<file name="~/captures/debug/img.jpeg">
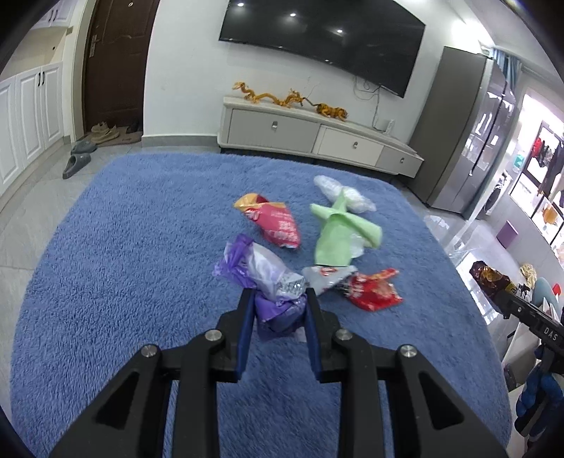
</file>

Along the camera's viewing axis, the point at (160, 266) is 17 centimetres out.
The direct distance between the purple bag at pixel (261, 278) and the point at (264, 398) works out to 9 centimetres.
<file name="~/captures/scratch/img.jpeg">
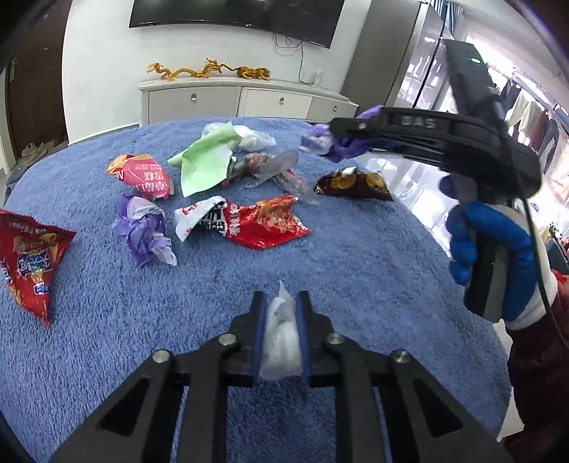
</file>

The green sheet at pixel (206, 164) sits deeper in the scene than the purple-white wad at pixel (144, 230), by 6 centimetres.
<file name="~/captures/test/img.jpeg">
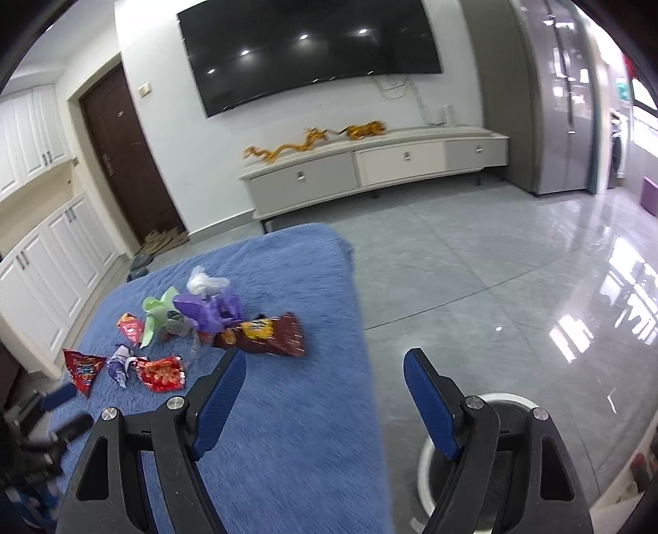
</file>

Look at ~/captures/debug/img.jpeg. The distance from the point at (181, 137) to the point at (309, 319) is 165 centimetres.
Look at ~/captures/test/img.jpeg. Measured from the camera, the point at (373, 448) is 16 centimetres away.
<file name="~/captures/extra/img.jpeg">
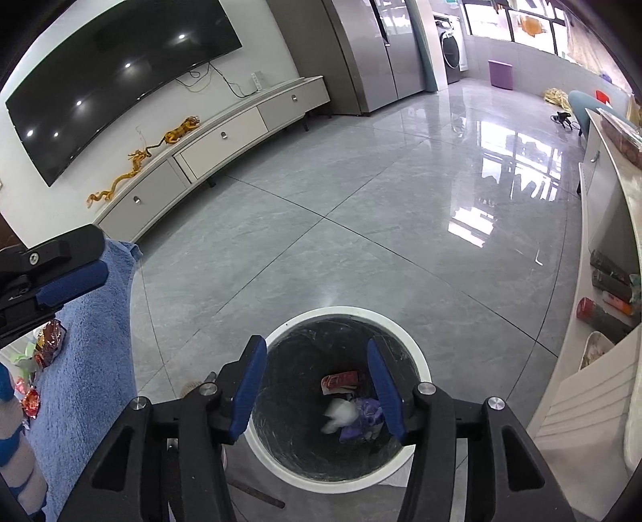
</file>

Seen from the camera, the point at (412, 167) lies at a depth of 96 centimetres.
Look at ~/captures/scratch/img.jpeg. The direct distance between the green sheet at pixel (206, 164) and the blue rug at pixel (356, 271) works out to 16 centimetres.
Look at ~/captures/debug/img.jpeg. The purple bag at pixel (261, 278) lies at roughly 12 centimetres from the camera.
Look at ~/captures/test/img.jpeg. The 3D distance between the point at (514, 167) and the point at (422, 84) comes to 88 centimetres.
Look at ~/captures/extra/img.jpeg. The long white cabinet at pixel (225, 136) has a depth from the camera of 124 centimetres.
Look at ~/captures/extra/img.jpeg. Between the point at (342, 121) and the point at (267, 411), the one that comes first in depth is the point at (267, 411).
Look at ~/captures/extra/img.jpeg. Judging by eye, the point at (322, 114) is 170 centimetres from the camera.
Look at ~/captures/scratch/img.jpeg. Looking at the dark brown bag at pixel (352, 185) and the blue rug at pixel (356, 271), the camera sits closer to the blue rug.
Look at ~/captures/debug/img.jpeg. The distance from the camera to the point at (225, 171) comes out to 31 centimetres.
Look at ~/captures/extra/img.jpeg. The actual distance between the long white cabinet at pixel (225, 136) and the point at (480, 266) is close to 147 centimetres.
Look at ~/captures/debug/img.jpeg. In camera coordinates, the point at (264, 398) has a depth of 12 centimetres.
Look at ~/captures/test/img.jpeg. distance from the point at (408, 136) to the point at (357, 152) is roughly 32 centimetres
